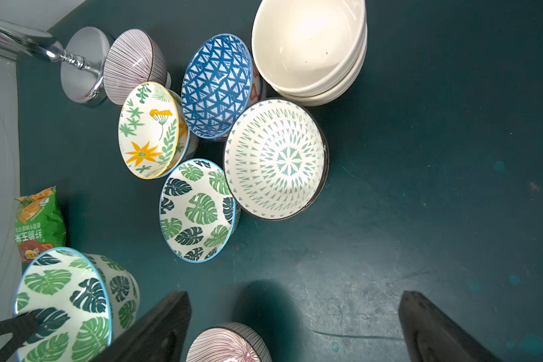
- What movement along the gripper's own three axes takes its tips to the blue floral bowl at (222, 86)?
- Roughly 90 mm left, 60 mm up and 268 mm forward.
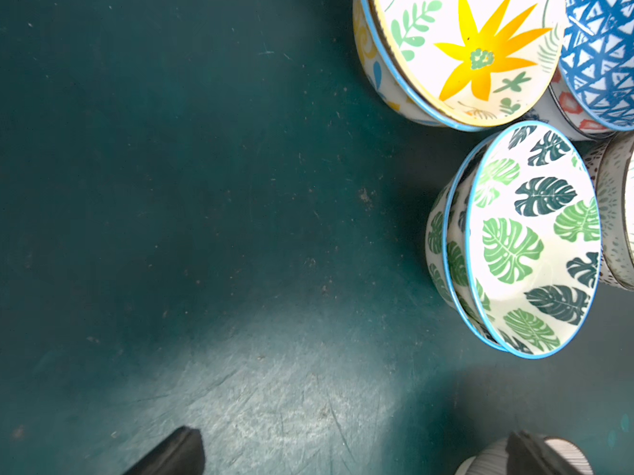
- What movement along the gripper's own three axes takes its tips to the yellow floral at (488, 47)?
- Roughly 81 mm right, 113 mm up and 170 mm forward.
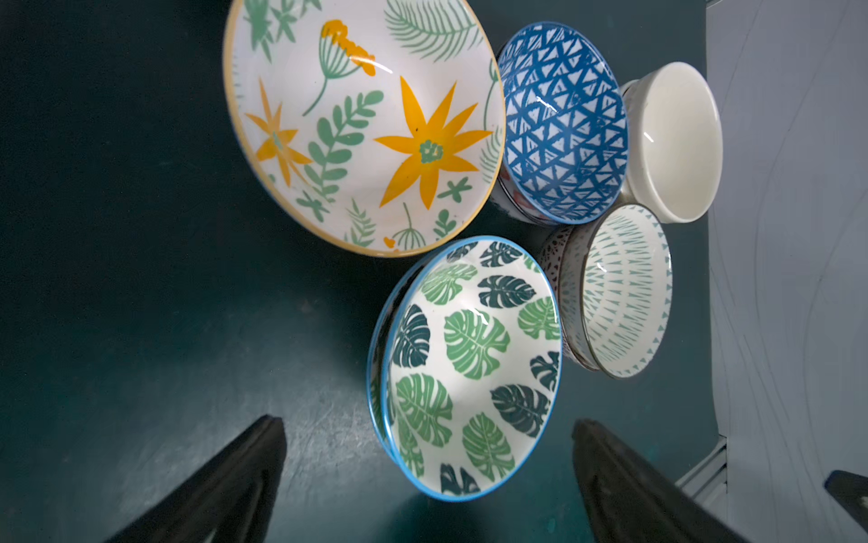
- What movement along the gripper's own three axes takes its tips to the yellow floral at (435, 140)?
- Roughly 3 mm right, 69 mm up and 122 mm forward.
